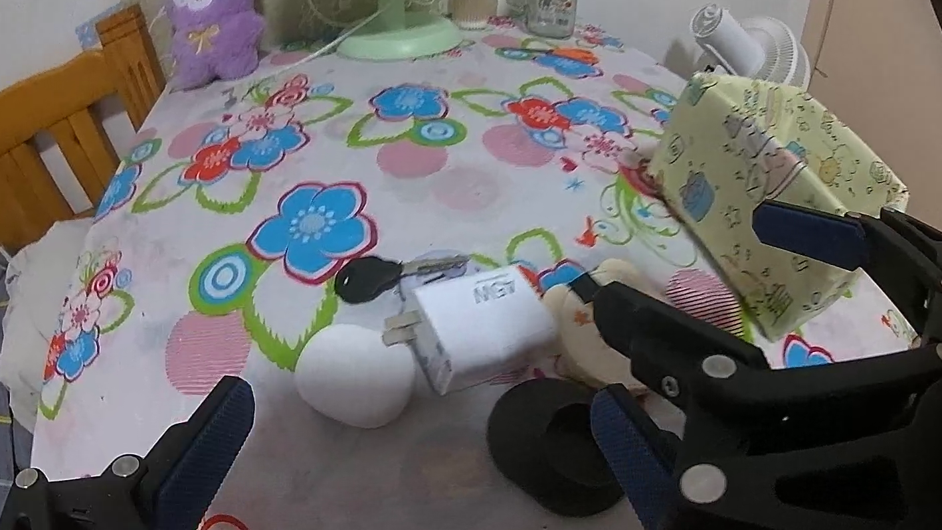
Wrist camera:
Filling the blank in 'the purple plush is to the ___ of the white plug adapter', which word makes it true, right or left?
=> Left
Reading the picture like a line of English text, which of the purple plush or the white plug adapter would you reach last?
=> The white plug adapter
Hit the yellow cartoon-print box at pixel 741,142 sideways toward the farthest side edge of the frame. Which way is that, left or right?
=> Left
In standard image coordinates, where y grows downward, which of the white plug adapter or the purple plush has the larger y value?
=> The white plug adapter
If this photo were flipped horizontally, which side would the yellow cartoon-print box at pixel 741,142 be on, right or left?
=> Left
